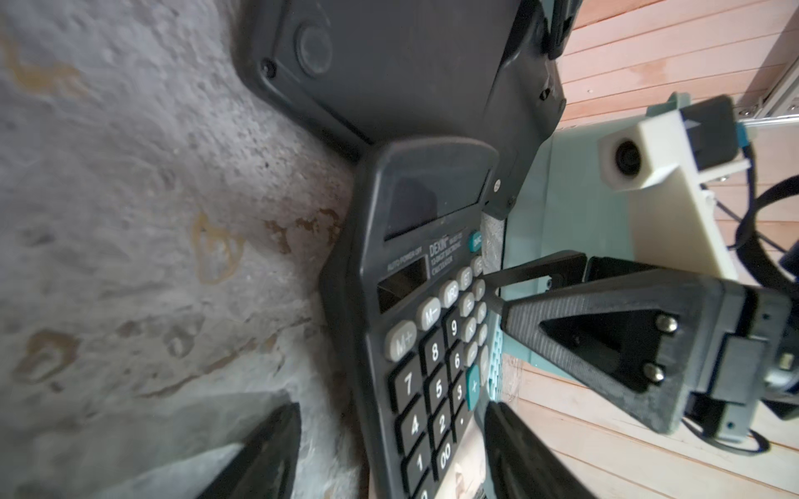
To line the gripper up with the black calculator at (431, 255), it should move 14 millimeters to the right and 41 millimeters up.
The forward distance from the fingertips along the tool axis to the black calculator at (431, 255) is 31 millimeters.
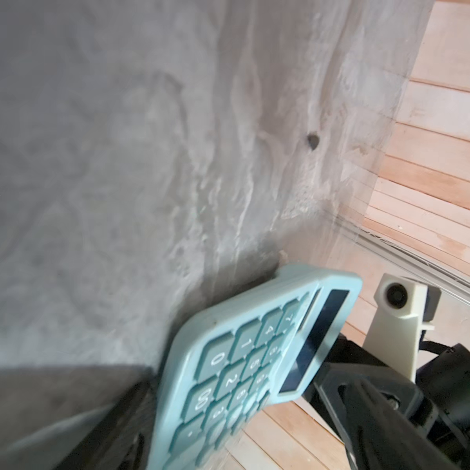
To line the gripper up with the light blue calculator at (248, 353), it should move 1 millimeter to the left and 0 millimeters up.
The forward distance from the fingertips along the tool axis to the light blue calculator at (248, 353) is 15 millimeters.
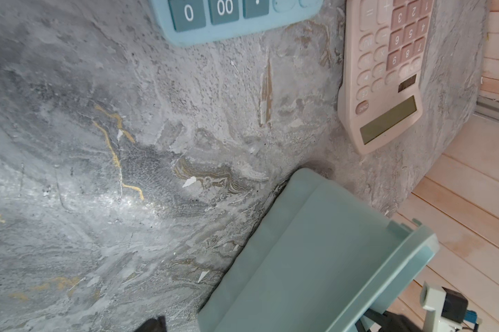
To line the gripper up with the pink calculator at (388, 7), it should move 100 millimeters to the right and 133 millimeters up.
The forward distance from the fingertips along the tool axis to the pink calculator at (388, 7) is 190 millimeters.
